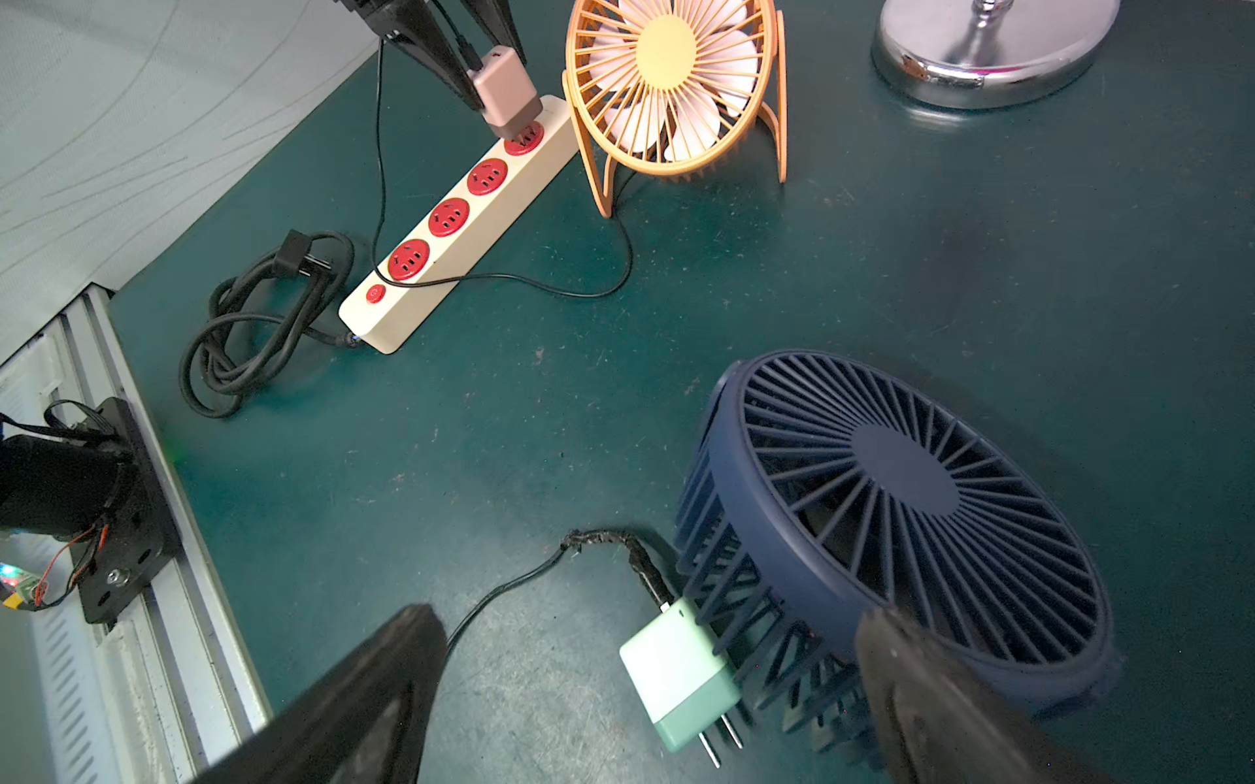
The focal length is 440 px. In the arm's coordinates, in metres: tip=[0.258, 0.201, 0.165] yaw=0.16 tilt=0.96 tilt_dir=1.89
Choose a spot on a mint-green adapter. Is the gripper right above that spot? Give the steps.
Mint-green adapter: at (678, 678)
Spot straight below the gripper: (703, 631)
Gap right in the image ≈ -0.012 m
Gap up in the image ≈ -0.018 m
Image right, in the arm's axes = (cos(yaw), sin(yaw)) = (cos(0.16), sin(0.16)) = (0.987, 0.159)
Image up, in the arm's axes = (-sin(yaw), cos(yaw)) = (-0.159, 0.987)
Move = gap right × image right + gap up × image up = -0.012 × (0.987, 0.159) + (-0.018) × (-0.159, 0.987) = (-0.009, -0.020) m
New position = tip + move = (0.258, 0.201) + (-0.009, -0.020) = (0.249, 0.181) m
Length of the move = √((-0.009)² + (-0.020)²) = 0.022 m
Lined up (within 0.02 m)? 0.022 ≥ 0.02, so no
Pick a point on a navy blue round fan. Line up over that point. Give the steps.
Navy blue round fan: at (903, 502)
Spot straight below the gripper: (703, 631)
Gap right in the image ≈ 0.075 m
Gap up in the image ≈ 0.036 m
Image right, in the arm's axes = (cos(yaw), sin(yaw)) = (cos(0.16), sin(0.16)) = (0.987, 0.159)
Image up, in the arm's axes = (-sin(yaw), cos(yaw)) = (-0.159, 0.987)
Move = gap right × image right + gap up × image up = 0.075 × (0.987, 0.159) + 0.036 × (-0.159, 0.987) = (0.068, 0.047) m
New position = tip + move = (0.258, 0.201) + (0.068, 0.047) = (0.326, 0.248) m
Length of the move = √(0.068² + 0.047²) = 0.083 m
Lined up already (within 0.02 m)? 0.083 ≥ 0.02, so no
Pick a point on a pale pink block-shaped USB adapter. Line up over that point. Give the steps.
Pale pink block-shaped USB adapter: at (506, 91)
Spot straight below the gripper: (703, 631)
Gap right in the image ≈ -0.118 m
Gap up in the image ≈ 0.327 m
Image right, in the arm's axes = (cos(yaw), sin(yaw)) = (cos(0.16), sin(0.16)) = (0.987, 0.159)
Image up, in the arm's axes = (-sin(yaw), cos(yaw)) = (-0.159, 0.987)
Move = gap right × image right + gap up × image up = -0.118 × (0.987, 0.159) + 0.327 × (-0.159, 0.987) = (-0.168, 0.304) m
New position = tip + move = (0.258, 0.201) + (-0.168, 0.304) = (0.090, 0.505) m
Length of the move = √((-0.168)² + 0.304²) = 0.347 m
Lined up already (within 0.02 m)? 0.347 ≥ 0.02, so no
